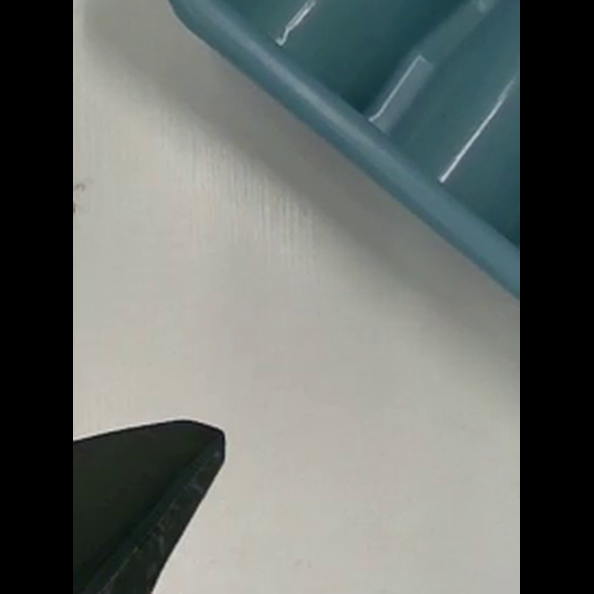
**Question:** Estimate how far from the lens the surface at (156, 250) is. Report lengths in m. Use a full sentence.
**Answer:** From the lens, the surface at (156, 250) is about 0.460m away.

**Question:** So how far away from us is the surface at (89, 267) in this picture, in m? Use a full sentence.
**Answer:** The estimated depth of the surface at (89, 267) from the camera is 0.451m.

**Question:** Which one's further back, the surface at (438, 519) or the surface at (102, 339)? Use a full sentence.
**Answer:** Out of the surface at (438, 519) and the surface at (102, 339), the one further from the camera is the surface at (438, 519).

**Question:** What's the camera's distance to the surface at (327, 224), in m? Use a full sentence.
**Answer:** The surface at (327, 224) is at a depth of 0.488m.

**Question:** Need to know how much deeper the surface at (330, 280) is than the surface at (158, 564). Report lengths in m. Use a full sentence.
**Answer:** The additional distance from the camera to the surface at (330, 280), beyond the surface at (158, 564), is 0.381m.

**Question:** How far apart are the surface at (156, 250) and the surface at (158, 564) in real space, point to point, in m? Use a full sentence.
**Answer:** The Euclidean distance from the surface at (156, 250) to the surface at (158, 564) measures 0.357m.

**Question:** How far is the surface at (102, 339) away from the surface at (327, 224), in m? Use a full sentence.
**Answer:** Measured point to point, the surface at (102, 339) and the surface at (327, 224) are 0.141m apart.

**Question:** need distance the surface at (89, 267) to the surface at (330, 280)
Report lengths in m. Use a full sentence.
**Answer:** Measured in 3D, the distance from the surface at (89, 267) to the surface at (330, 280) is 0.136m.

